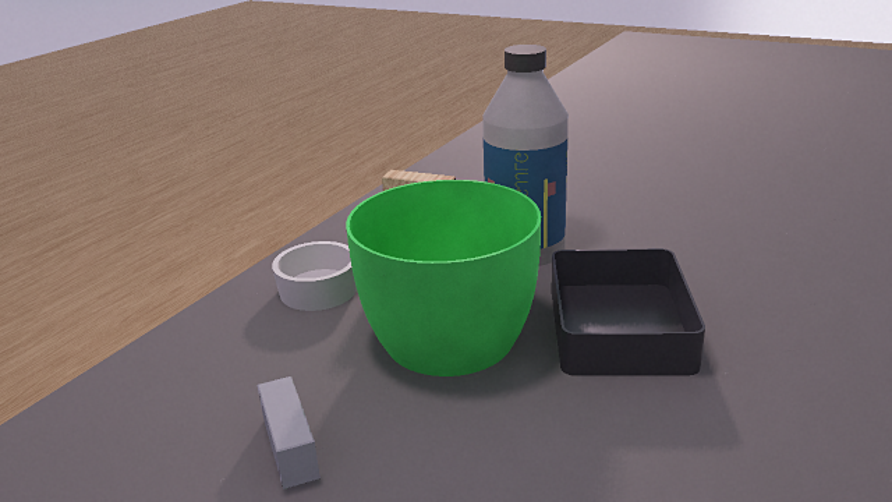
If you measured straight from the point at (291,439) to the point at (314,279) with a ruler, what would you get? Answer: 7in
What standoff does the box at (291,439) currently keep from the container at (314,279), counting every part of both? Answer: 4in
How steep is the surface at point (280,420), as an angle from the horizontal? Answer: 0°
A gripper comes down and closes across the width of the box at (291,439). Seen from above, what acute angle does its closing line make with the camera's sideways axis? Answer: 20°
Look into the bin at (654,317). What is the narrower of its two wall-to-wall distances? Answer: 3in
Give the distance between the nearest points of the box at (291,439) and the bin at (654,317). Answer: 6in
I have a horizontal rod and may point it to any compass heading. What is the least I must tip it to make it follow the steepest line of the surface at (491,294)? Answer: 87°
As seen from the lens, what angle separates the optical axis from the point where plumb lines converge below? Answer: 63°
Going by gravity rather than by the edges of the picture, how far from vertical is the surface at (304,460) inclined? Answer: 0°
